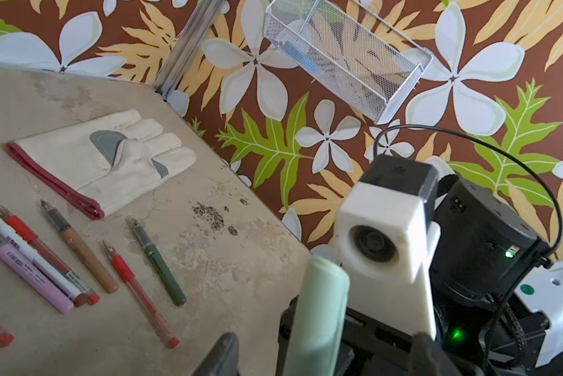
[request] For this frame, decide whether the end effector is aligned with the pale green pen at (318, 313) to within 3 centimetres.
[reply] Yes.
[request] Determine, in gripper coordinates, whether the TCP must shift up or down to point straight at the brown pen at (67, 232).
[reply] Down.
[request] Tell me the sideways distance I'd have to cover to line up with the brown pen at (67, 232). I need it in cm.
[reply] Left 26.6 centimetres.
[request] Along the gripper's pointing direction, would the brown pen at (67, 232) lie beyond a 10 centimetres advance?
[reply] Yes.
